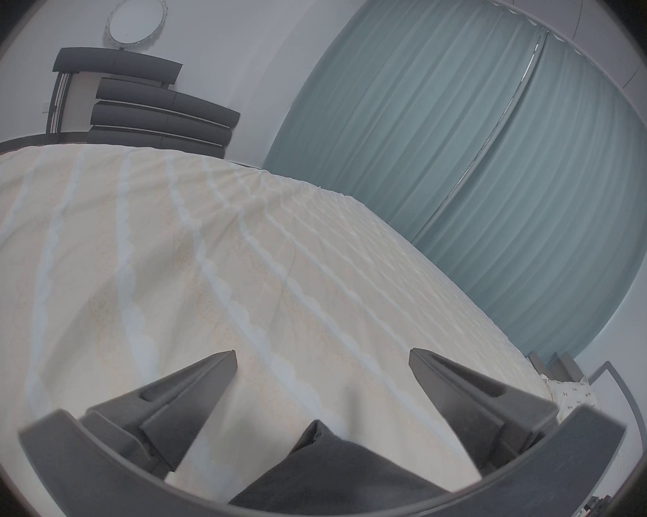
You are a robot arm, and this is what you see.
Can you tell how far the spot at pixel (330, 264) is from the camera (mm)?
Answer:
292
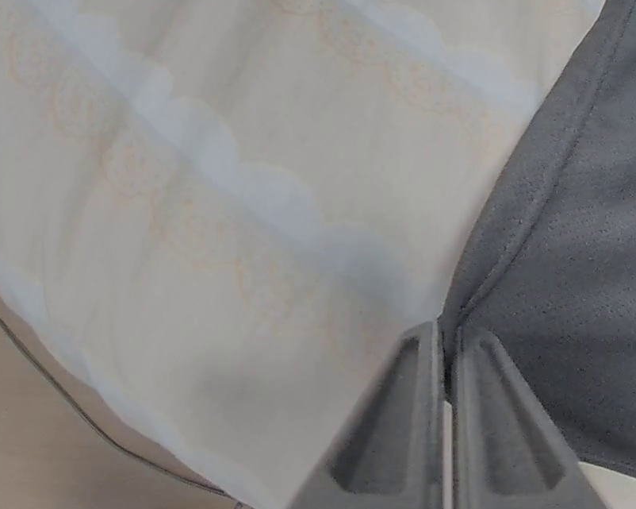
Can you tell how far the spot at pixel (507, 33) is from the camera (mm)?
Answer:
127
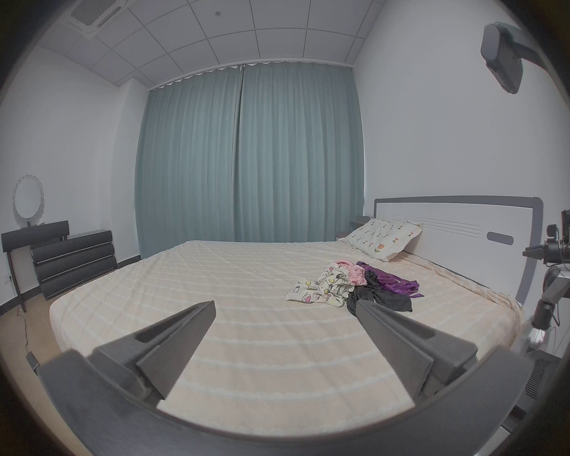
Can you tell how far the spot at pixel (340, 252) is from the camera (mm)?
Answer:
1182
